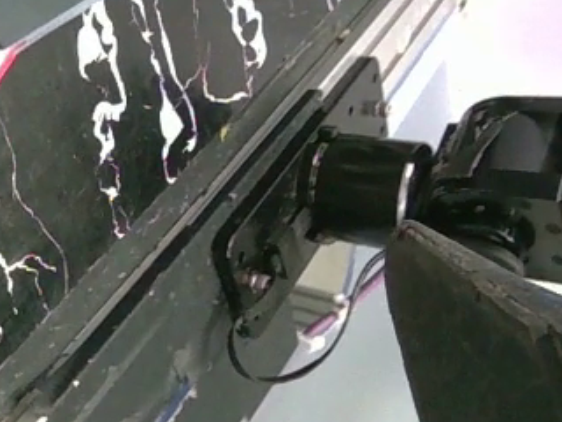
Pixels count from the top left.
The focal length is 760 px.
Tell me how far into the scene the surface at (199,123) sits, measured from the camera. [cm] 34.7
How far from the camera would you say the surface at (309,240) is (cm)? 44.8
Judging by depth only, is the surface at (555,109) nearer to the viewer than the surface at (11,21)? Nope.
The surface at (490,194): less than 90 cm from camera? Yep.
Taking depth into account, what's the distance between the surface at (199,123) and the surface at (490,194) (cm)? 13.7
